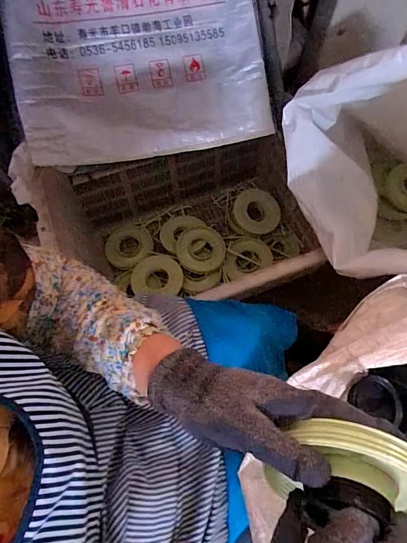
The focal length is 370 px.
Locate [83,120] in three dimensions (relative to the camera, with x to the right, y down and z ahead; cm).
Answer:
(-26.4, -33.2, 80.2)

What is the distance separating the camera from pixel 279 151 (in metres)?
0.916

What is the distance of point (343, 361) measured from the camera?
1.499ft

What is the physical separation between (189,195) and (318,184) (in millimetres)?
411

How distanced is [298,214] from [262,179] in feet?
0.442

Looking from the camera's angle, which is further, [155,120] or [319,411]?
[155,120]

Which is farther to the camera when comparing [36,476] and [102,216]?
[102,216]

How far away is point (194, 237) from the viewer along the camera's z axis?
97.0cm

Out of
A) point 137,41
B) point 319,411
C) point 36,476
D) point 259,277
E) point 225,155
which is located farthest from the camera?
point 225,155

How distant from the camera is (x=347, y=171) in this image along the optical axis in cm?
72.8

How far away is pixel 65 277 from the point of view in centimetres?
39.0

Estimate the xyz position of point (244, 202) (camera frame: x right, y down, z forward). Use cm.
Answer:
(11.2, -19.1, 102.1)

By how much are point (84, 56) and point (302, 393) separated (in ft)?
2.716

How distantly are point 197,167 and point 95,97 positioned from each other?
29.0cm

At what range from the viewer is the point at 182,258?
963 mm

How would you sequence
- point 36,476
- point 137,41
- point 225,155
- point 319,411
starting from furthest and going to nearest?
point 225,155 → point 137,41 → point 319,411 → point 36,476

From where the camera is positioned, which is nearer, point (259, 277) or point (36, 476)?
point (36, 476)

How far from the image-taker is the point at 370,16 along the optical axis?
0.695m

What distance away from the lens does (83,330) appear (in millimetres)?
364

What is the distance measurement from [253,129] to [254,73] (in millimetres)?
120

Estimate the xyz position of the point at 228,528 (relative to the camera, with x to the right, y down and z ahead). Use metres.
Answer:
(0.031, 0.312, 0.476)

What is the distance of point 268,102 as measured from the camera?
2.705 feet

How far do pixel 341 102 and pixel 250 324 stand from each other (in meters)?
0.434
